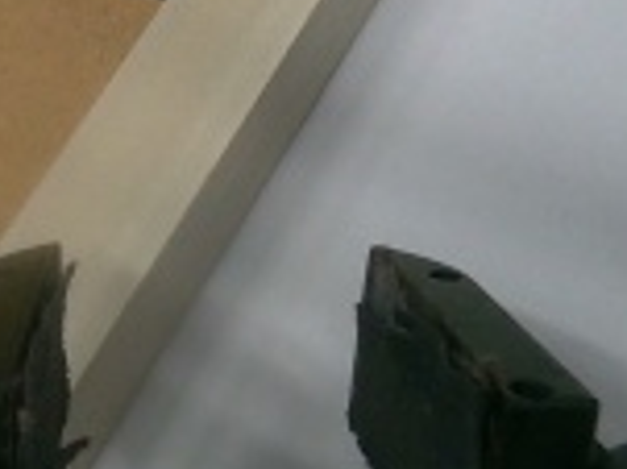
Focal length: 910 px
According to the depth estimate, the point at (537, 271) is 13.3 cm from the camera.
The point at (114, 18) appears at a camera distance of 14.0 cm.
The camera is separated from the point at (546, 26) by 15.1 cm.
